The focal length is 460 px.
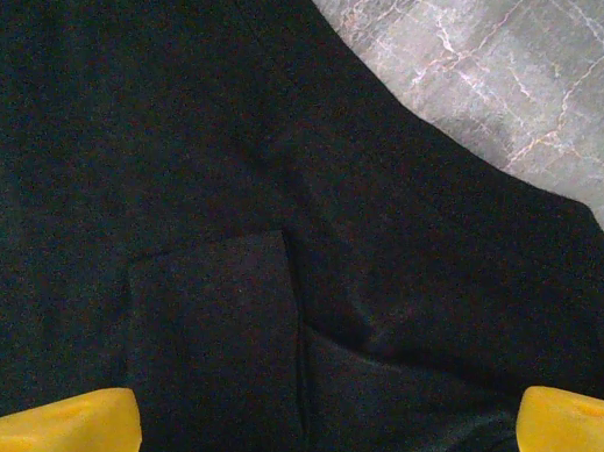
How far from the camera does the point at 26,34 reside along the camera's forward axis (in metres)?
0.190

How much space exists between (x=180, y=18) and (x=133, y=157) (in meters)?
0.055

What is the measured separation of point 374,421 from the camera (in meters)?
0.153

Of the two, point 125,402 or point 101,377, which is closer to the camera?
point 125,402

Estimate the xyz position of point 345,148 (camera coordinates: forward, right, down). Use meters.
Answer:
(0.152, 0.015, -0.026)

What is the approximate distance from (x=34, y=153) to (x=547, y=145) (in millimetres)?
198

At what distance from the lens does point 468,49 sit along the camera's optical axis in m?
0.141

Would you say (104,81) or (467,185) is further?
(104,81)

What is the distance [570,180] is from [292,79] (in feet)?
0.316

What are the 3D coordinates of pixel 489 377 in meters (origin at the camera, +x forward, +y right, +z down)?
(0.144, 0.061, 0.049)

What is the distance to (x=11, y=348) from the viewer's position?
218 mm

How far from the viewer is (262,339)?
16.8 centimetres

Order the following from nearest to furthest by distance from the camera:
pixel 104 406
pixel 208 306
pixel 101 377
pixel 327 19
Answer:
pixel 104 406
pixel 327 19
pixel 208 306
pixel 101 377

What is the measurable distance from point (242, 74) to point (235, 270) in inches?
2.78

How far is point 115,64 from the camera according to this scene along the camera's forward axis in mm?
179

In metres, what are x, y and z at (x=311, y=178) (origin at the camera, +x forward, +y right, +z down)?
(0.158, 0.003, -0.016)

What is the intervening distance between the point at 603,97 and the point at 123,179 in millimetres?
170

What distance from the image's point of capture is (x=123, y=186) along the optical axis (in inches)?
7.28

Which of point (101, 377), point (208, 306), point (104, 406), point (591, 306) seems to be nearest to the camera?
point (104, 406)

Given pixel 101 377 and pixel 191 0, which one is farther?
pixel 101 377

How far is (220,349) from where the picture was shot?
17.1 cm

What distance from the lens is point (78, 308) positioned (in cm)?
20.2

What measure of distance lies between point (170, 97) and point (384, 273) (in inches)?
4.03
